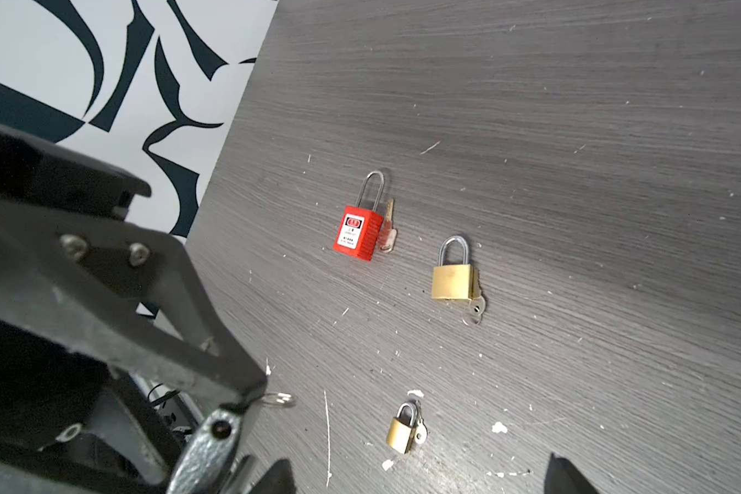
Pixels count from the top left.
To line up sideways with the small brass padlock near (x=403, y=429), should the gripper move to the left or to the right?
left
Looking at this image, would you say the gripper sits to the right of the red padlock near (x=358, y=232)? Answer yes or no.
yes
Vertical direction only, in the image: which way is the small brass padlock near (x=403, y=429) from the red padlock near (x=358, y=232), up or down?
down
